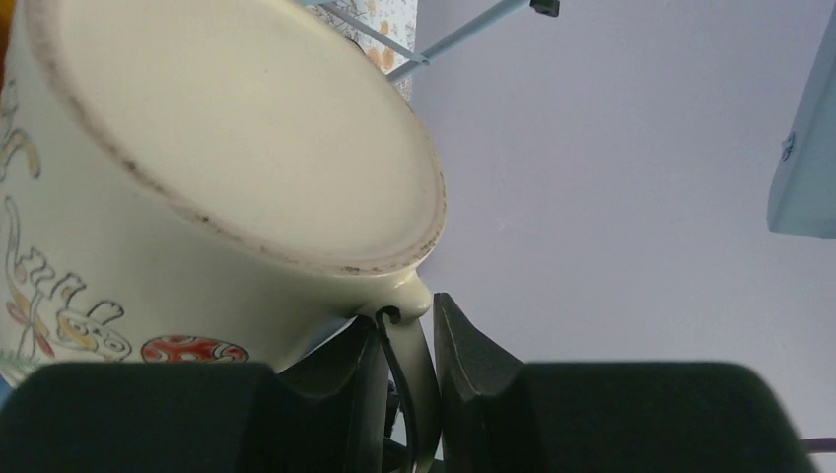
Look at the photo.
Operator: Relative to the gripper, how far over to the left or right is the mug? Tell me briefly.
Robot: My estimate is 1.5 inches to the left.
